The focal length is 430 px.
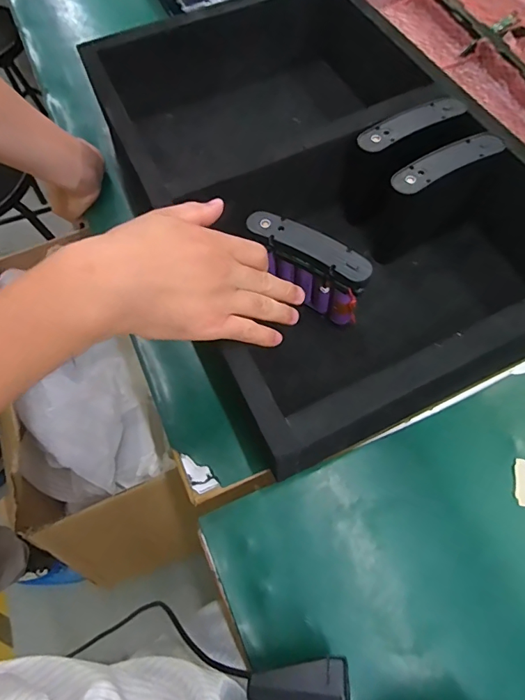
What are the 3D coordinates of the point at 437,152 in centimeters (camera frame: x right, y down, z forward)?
(17.0, -19.2, 41.9)

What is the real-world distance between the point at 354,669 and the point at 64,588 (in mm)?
922

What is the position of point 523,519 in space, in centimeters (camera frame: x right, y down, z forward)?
(23.4, 15.1, 38.6)

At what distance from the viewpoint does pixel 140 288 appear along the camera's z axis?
0.898 feet

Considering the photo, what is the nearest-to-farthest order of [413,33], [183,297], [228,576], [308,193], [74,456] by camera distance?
[183,297] → [228,576] → [308,193] → [413,33] → [74,456]

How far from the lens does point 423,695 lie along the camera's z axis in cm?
34.0

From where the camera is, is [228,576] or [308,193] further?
[308,193]

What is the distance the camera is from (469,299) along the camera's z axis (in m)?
0.469

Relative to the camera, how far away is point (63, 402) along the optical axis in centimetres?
88.2

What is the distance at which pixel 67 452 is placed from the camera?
0.808 metres

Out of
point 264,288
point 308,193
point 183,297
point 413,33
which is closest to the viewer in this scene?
point 183,297

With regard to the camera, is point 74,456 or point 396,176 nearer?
point 396,176

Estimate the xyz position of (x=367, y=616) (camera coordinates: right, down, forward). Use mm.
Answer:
(88, 223, 362)

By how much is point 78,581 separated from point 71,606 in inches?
2.09

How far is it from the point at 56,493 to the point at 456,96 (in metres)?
0.935

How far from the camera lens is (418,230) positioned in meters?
0.470

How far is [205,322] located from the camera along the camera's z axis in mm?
306

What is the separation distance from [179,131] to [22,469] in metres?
0.695

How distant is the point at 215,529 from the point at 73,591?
2.734 ft

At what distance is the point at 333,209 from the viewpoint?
52.2cm

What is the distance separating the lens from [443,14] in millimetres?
680

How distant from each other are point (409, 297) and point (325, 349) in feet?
0.401

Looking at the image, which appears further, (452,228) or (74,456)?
(74,456)
